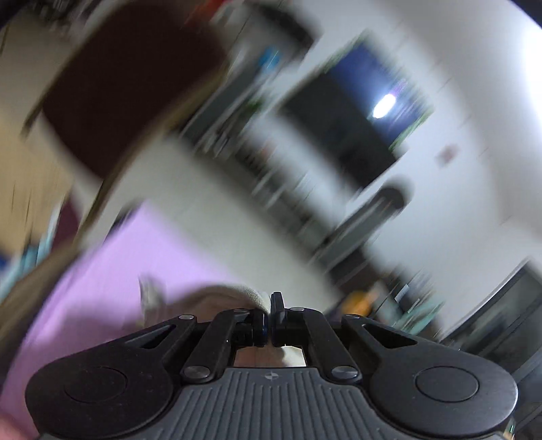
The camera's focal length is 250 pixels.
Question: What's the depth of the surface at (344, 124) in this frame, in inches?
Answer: I'd say 89.7 in.

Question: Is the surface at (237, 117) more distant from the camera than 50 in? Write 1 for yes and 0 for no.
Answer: 1

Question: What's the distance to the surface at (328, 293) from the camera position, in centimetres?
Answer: Around 262.9 cm.

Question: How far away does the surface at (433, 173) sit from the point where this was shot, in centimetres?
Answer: It's 240.0 cm away.

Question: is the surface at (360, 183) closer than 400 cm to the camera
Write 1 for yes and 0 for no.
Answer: 1

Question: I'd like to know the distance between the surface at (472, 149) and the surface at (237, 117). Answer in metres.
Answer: approx 2.790 m

